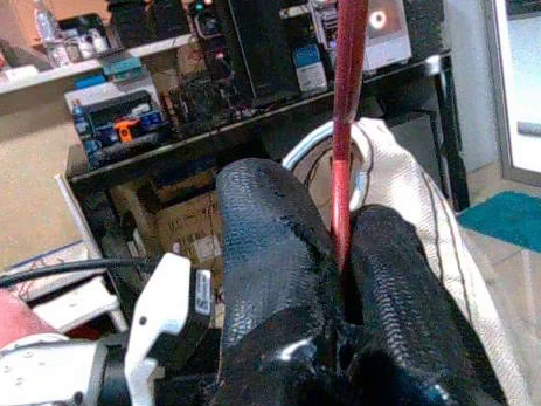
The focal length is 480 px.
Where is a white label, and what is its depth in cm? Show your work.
Location: (202, 298)
Endpoints: (203, 270), (203, 314)
Apparent span = 314 - 270 = 44 px
Physical span ≈ 2.1 cm
Depth = focal length * physical span / apparent span = 480 * 2.1 / 44 = 22.9 cm
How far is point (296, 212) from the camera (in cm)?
7.3
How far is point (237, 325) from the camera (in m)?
0.06
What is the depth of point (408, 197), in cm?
10.8
